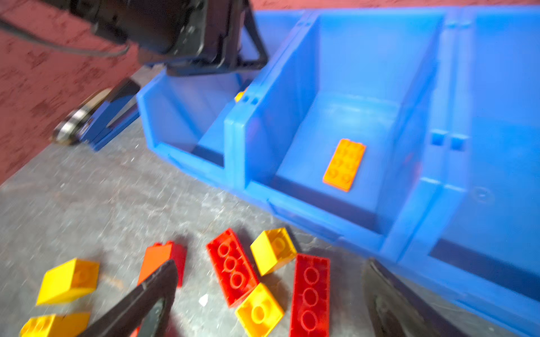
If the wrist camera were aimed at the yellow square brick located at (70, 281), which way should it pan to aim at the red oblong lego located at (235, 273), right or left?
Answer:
Right
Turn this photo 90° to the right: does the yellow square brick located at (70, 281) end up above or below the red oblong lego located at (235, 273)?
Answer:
Above
